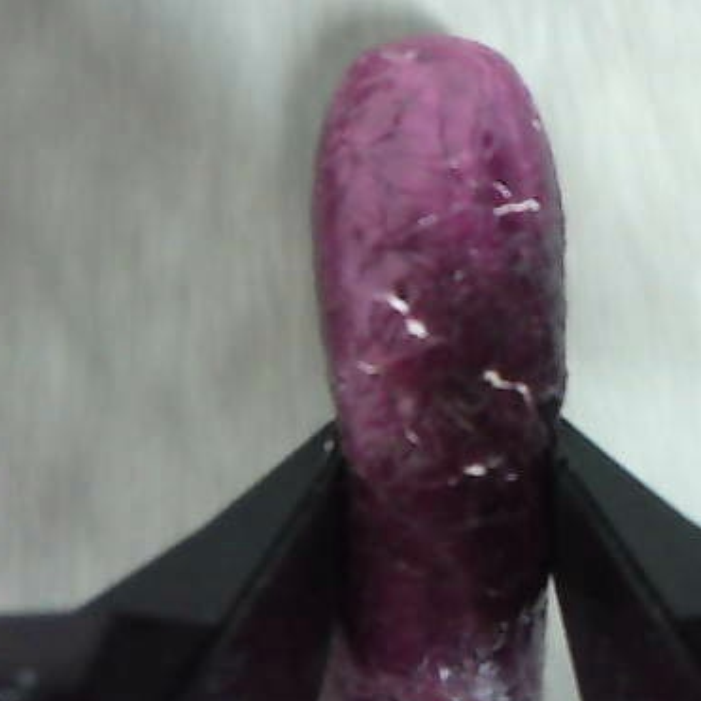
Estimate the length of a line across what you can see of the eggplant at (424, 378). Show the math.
Physical span: about 3.1 cm
Opposite edges: (329, 378), (564, 378)
Apparent span = 564 - 329 = 235 px
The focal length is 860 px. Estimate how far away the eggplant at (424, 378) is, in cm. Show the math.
Depth = focal length * physical span / apparent span = 860 * 3.1 / 235 = 11.3 cm
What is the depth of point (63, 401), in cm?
15.1
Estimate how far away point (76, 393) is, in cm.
15.2
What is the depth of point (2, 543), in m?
0.150
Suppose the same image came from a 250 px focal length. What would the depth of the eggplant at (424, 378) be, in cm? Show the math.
Depth = focal length * physical span / apparent span = 250 * 3.1 / 235 = 3.3 cm
